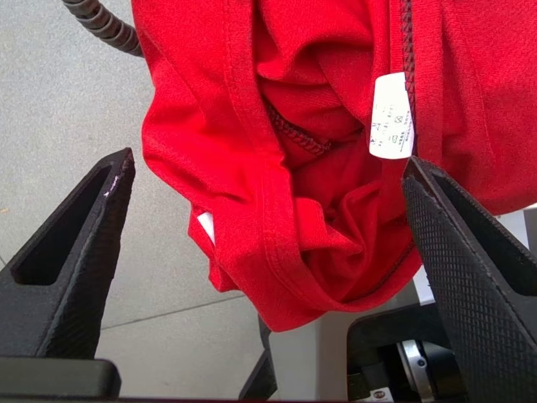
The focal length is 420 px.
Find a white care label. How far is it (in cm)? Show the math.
Position in the image: (390, 125)
Edge pixels: (390, 158), (396, 73)
Size in pixels = √((396 − 390)² + (158 − 73)²) = 85 px
True size ≈ 2.9 cm
Depth = focal length × true size ÷ size in pixels = 420 × 2.9 ÷ 85 = 14.3 cm
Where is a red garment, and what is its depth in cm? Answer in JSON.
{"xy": [267, 22], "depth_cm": 13.8}
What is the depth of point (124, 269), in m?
0.716
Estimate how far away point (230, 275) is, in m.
0.175
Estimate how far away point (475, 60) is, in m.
0.136
